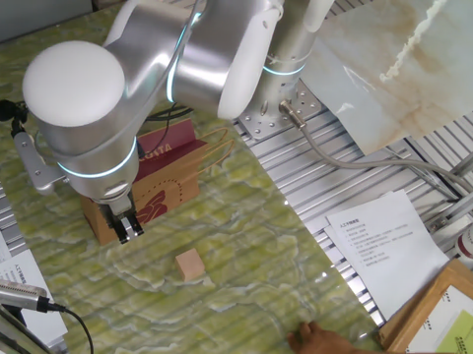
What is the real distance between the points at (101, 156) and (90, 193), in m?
0.099
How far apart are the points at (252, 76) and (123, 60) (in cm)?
13.6
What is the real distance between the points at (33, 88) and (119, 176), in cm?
18.2
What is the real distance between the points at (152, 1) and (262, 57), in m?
0.135
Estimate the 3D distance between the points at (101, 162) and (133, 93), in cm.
8.9
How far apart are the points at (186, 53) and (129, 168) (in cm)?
15.8
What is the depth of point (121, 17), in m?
0.467
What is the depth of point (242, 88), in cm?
46.3
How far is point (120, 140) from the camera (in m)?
0.476
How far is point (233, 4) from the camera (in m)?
0.469
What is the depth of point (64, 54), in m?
0.386
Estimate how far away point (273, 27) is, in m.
0.486
